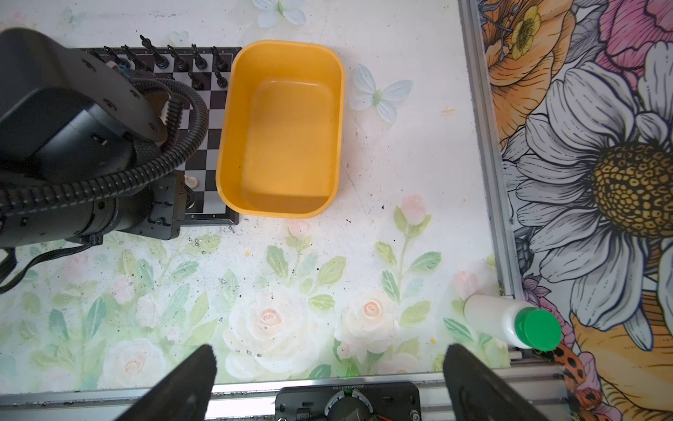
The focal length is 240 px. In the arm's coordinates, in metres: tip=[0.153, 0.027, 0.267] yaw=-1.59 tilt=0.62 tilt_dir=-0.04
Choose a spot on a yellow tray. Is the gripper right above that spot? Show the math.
Yellow tray: pixel (233, 109)
Where the gripper would land: (325, 286)
Gap right in the image ≈ -0.132 m
Gap up in the image ≈ 0.240 m
Image right, in the arm's axes = (cos(yaw), sin(yaw)) = (cos(-1.59), sin(-1.59)) = (-0.019, -1.000)
Image up, in the arm's axes = (-sin(yaw), cos(yaw)) = (1.000, -0.019)
Move = gap right × image right + gap up × image up = -0.132 × (-0.019, -1.000) + 0.240 × (1.000, -0.019) = (0.243, 0.127) m
Goal = tip + move = (0.153, 0.027) + (0.243, 0.127) = (0.396, 0.154) m
Distance to move = √(0.243² + 0.127²) = 0.274 m
Lined up (within 0.02 m)? 0.274 ≥ 0.02, so no
